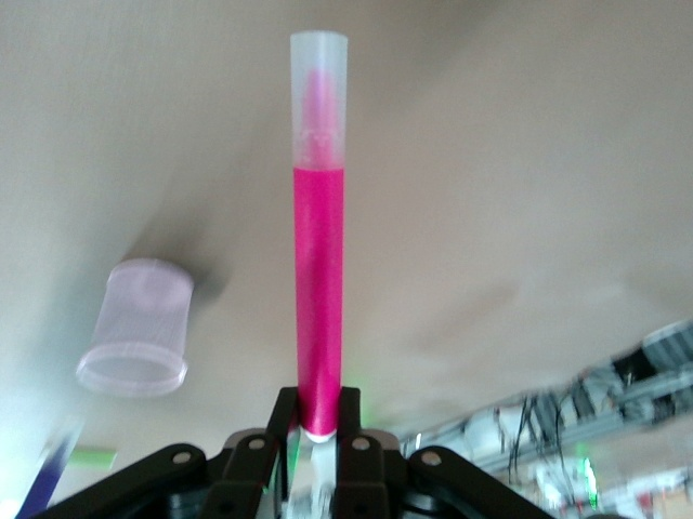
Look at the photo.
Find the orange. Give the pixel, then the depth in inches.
I can't see the orange here.
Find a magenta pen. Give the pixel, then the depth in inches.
column 317, row 292, 5 inches
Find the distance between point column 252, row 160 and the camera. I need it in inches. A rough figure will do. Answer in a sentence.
Point column 252, row 160 is at a depth of 13 inches.
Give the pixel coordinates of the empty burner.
I don't see the empty burner anywhere in the frame.
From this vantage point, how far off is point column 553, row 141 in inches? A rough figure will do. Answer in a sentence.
The camera is separated from point column 553, row 141 by 14 inches.
